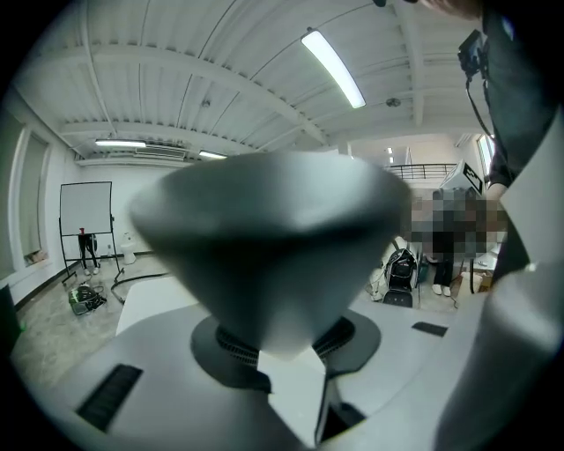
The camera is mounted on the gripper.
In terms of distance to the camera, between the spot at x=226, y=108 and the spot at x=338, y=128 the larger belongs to the spot at x=338, y=128.
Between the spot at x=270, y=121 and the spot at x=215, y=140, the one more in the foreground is the spot at x=270, y=121.
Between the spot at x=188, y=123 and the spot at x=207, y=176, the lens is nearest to the spot at x=207, y=176.
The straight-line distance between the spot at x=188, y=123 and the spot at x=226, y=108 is 1.0 m.
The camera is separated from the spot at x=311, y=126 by 2.3 m.
